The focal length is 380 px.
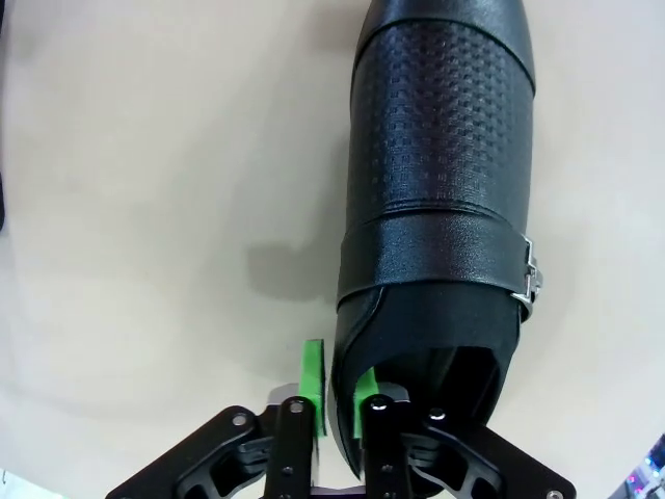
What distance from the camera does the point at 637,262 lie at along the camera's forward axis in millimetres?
210

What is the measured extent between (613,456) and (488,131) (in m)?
0.448

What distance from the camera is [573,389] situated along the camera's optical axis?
25.6cm

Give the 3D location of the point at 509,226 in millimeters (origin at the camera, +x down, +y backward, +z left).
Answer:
(-10, -114, -57)

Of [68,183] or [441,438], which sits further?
[68,183]

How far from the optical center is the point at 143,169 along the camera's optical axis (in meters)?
0.180

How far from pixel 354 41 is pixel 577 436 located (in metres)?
0.381

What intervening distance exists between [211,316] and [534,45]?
0.238 meters

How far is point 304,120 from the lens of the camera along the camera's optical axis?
173mm

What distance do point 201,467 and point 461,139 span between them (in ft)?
0.402

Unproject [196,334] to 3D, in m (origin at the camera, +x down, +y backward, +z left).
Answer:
(0.047, -0.221, 0.084)

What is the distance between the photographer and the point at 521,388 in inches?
9.86

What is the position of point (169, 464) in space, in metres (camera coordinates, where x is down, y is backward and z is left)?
(0.052, -0.080, 0.041)

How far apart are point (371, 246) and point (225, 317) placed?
5.32 inches

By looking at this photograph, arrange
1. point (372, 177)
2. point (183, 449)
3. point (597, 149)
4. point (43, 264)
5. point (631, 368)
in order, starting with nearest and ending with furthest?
1. point (183, 449)
2. point (372, 177)
3. point (597, 149)
4. point (43, 264)
5. point (631, 368)

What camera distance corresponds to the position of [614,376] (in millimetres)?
256

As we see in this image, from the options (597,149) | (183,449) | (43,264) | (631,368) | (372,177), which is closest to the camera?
(183,449)

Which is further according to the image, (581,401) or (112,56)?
(581,401)

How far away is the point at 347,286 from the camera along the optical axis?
0.118 metres

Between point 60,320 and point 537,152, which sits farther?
point 60,320

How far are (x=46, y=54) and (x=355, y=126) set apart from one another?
0.606ft

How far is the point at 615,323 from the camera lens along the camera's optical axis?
0.231 metres

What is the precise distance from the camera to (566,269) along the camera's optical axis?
0.689 feet
